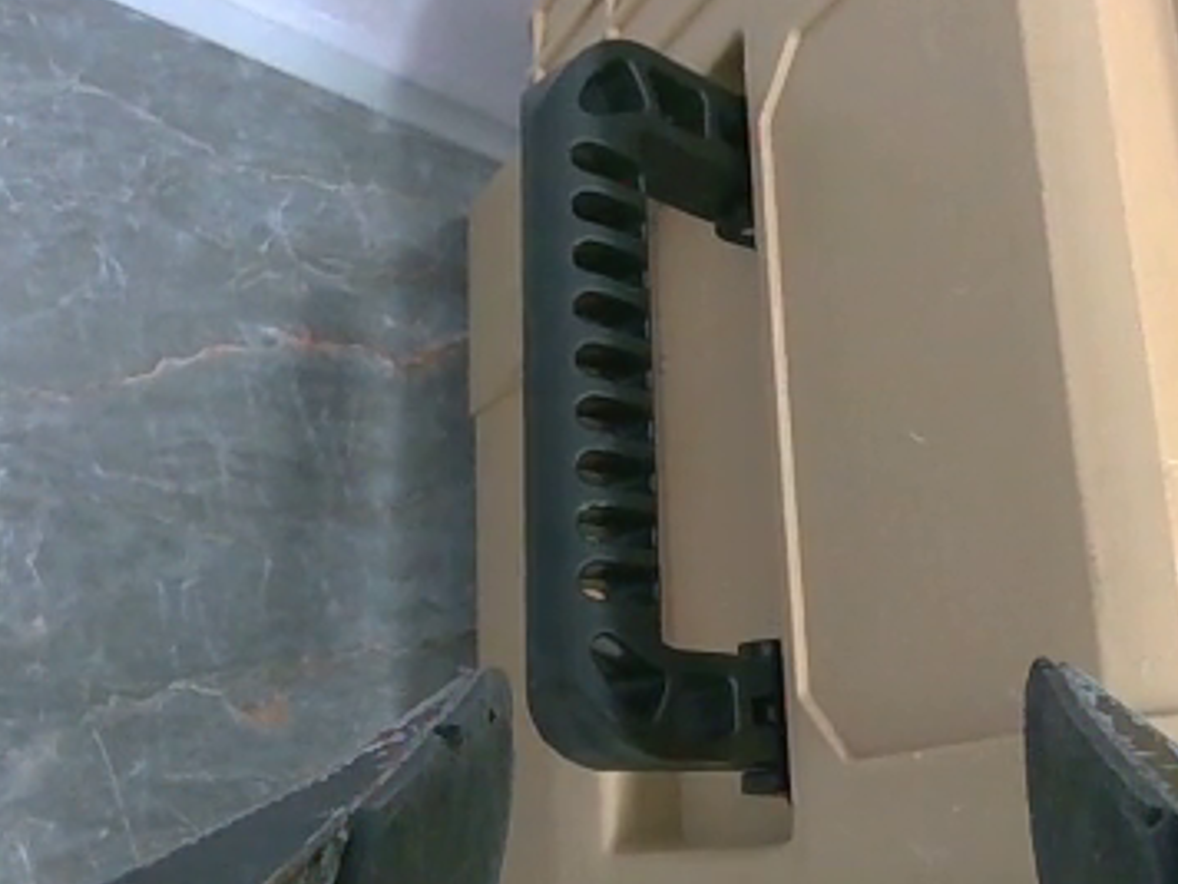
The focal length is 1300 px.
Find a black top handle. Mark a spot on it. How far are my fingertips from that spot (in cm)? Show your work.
Where the fingertips would meet: at (766, 698), depth ≈ 14.9 cm
Black top handle: at (627, 127), depth ≈ 24.6 cm
Ahead = object depth - fingertip depth = 24.6 - 14.9 = 9.7 cm
Right of the fingertips ≈ -2.8 cm
Down from the fingertips ≈ -9.5 cm
Straight-line distance = sqrt(ahead^2 + right^2 + down^2) = sqrt(9.7^2 + (-2.8)^2 + (-9.5)^2) = 13.9 cm
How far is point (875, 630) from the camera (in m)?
0.221
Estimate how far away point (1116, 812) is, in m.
0.107
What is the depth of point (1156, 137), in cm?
20.0
